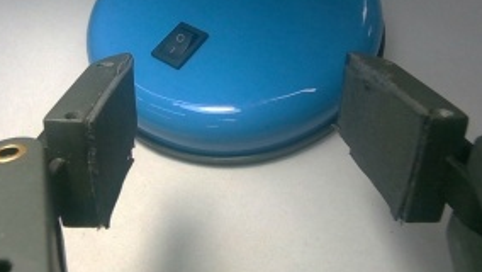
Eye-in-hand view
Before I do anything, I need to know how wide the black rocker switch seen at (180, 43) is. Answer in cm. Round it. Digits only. 2
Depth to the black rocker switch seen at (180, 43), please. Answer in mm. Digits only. 157
